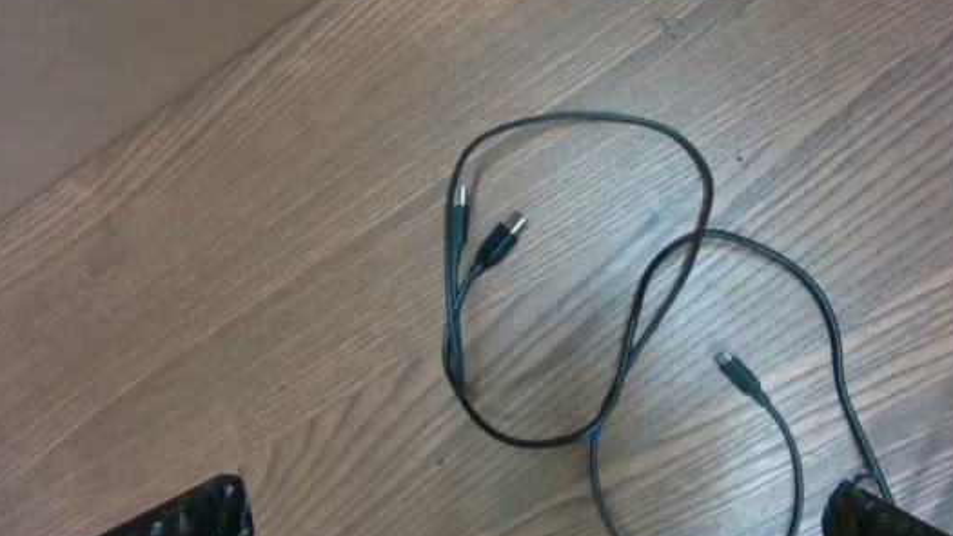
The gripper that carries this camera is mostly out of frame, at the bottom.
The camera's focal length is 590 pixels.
the small plug at (500, 240) fingertip range	29 cm
